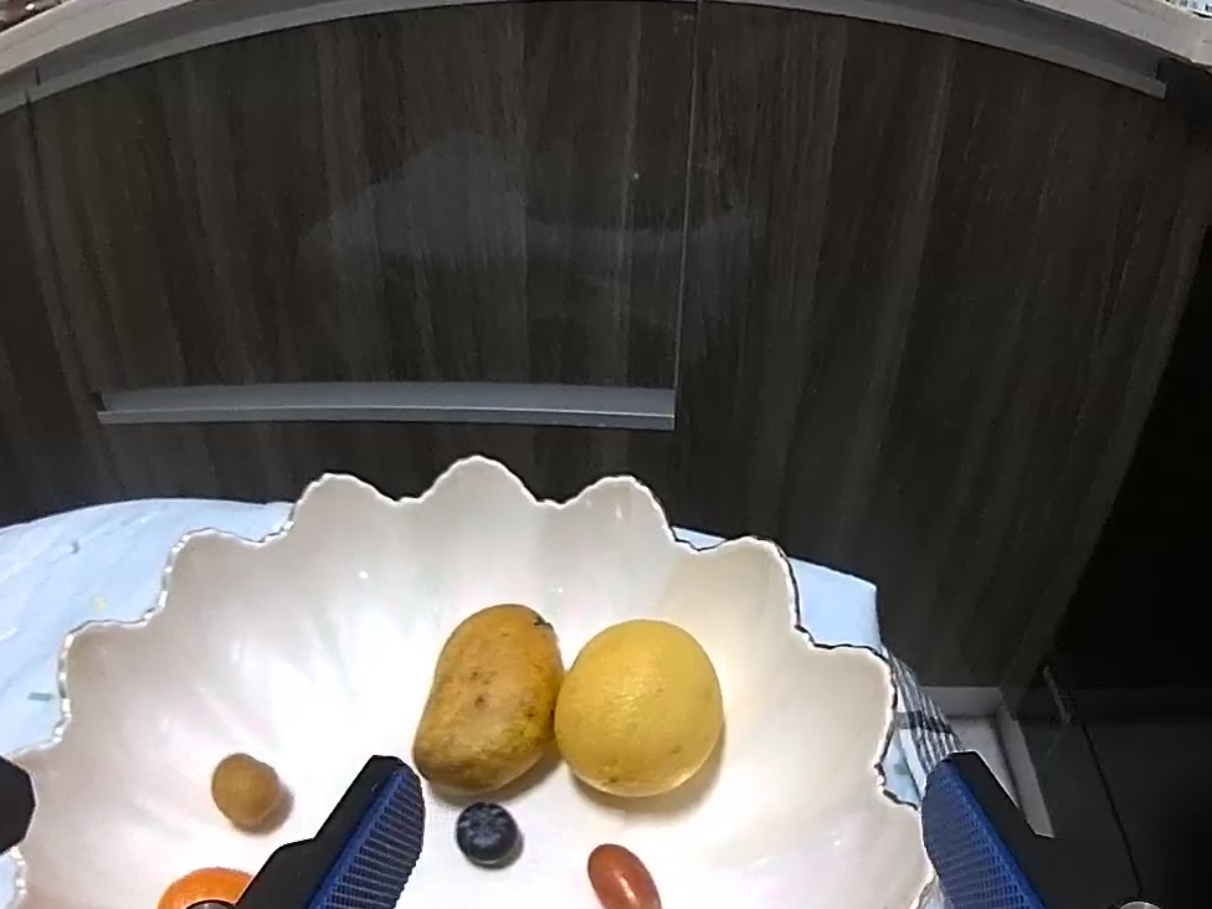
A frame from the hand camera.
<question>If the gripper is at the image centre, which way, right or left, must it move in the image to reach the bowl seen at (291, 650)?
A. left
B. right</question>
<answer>A</answer>
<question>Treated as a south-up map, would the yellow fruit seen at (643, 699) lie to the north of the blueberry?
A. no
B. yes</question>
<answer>A</answer>
